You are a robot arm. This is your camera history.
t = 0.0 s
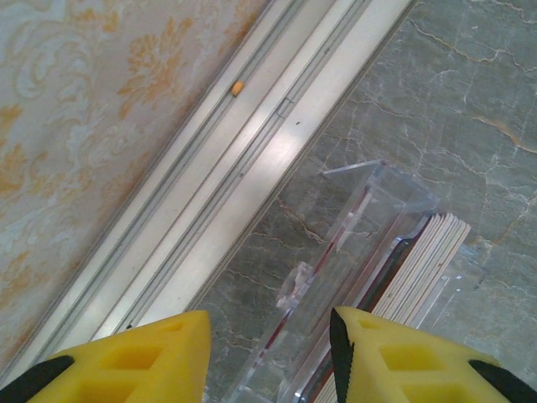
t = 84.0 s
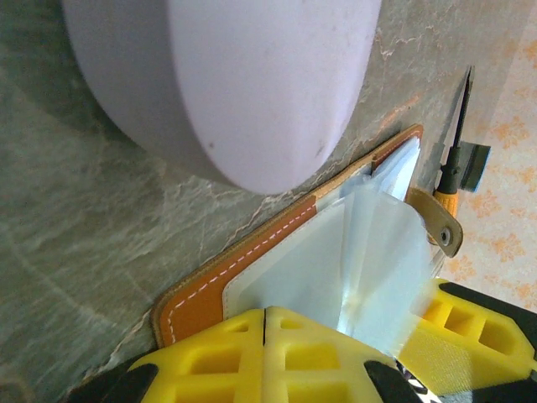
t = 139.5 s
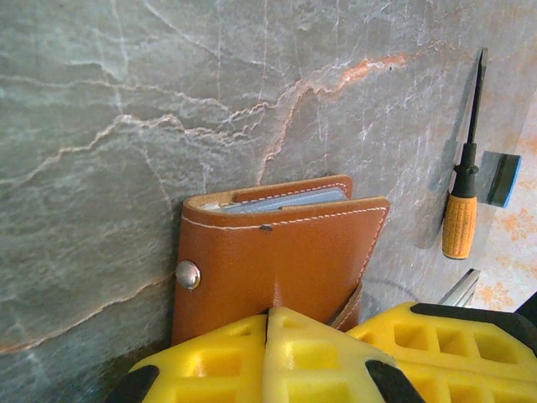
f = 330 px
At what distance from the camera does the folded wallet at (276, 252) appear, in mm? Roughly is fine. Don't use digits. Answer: eighty-nine millimetres
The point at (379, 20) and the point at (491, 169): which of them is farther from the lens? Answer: the point at (491, 169)
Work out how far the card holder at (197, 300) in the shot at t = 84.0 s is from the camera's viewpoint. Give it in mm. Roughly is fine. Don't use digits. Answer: seventy-two millimetres
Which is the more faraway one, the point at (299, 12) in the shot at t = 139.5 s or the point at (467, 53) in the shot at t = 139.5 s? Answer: the point at (467, 53) in the shot at t = 139.5 s
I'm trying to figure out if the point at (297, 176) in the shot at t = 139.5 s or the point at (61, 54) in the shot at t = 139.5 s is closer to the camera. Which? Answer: the point at (61, 54) in the shot at t = 139.5 s
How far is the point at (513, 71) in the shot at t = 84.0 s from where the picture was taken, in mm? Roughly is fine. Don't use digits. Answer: five hundred ninety-five millimetres
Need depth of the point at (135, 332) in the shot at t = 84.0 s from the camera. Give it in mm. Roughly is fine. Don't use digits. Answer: sixty-four millimetres
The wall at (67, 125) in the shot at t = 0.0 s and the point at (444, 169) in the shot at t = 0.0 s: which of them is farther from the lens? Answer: the point at (444, 169) in the shot at t = 0.0 s
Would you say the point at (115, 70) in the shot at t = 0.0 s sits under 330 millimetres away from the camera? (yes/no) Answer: yes
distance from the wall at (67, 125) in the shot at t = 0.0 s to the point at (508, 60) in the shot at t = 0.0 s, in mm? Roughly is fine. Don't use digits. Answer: two hundred thirty-nine millimetres
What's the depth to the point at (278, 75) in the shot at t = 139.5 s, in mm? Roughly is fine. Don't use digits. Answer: eighty-eight millimetres
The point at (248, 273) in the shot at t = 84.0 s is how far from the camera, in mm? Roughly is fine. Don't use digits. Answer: eighty-four millimetres
